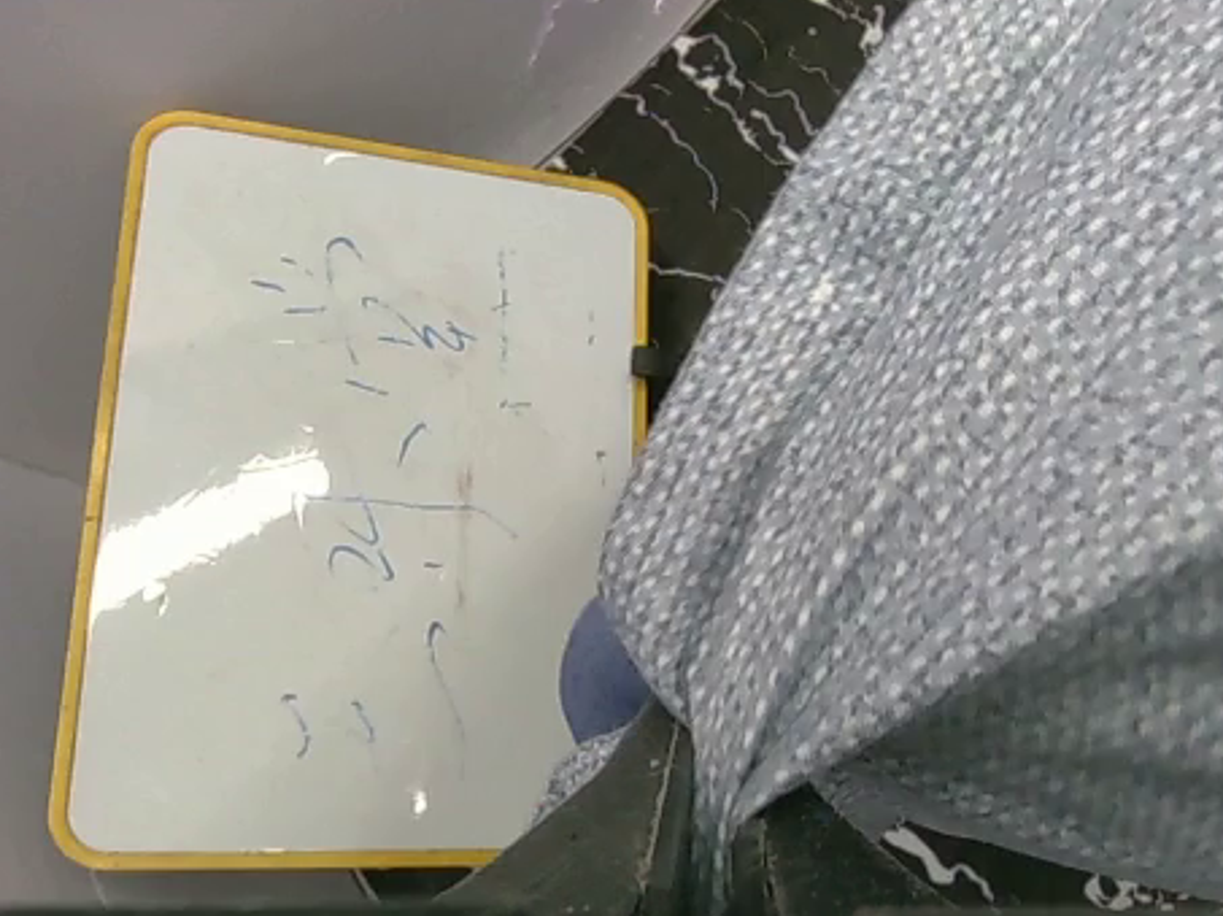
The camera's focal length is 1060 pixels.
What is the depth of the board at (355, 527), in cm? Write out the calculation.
Real span ≈ 29.5 cm
Edges: (311, 865), (405, 150)
Apparent span = √((405 − 311)² + (865 − 150)²) = 721 px
Distance = focal length × real span / apparent span = 1060 × 29.5 / 721 = 43.4 cm
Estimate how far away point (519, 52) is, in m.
0.503
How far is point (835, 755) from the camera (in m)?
0.099
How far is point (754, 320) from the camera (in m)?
0.117
